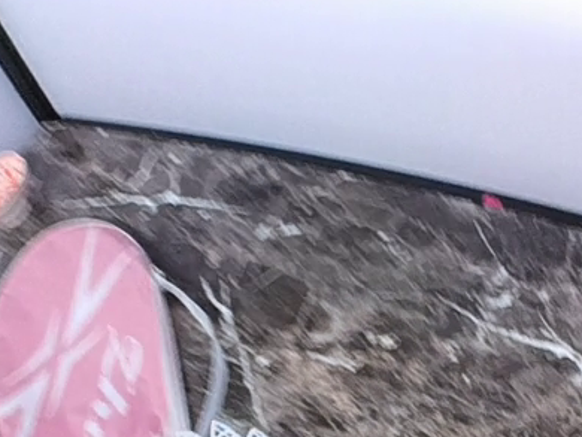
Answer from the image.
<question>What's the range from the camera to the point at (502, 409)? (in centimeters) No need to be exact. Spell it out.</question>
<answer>thirty-six centimetres</answer>
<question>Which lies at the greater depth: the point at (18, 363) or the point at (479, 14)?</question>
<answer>the point at (18, 363)</answer>
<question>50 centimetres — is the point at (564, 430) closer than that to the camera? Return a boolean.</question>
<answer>true</answer>
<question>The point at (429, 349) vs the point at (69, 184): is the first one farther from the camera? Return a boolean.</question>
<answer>false</answer>
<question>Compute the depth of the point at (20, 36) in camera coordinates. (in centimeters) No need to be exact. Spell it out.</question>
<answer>seventy centimetres</answer>
